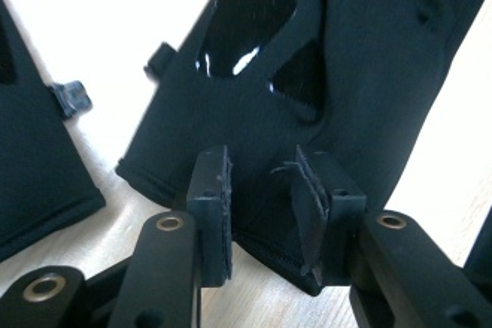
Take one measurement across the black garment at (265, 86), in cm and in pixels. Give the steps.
Real size ≈ 9.4 cm
Edge pixels: (182, 47), (408, 153)
Apparent size = √((408 - 182)² + (153 - 47)²) = 250 px
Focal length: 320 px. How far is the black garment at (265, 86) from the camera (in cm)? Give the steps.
Distance from the camera = focal length · real size / apparent size = 320 · 9.4 / 250 = 12.0 cm
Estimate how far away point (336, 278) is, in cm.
8.3
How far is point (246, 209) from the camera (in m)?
0.10
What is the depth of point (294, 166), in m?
0.10
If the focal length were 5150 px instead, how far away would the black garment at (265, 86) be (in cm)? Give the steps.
Distance from the camera = focal length · real size / apparent size = 5150 · 9.4 / 250 = 193.6 cm
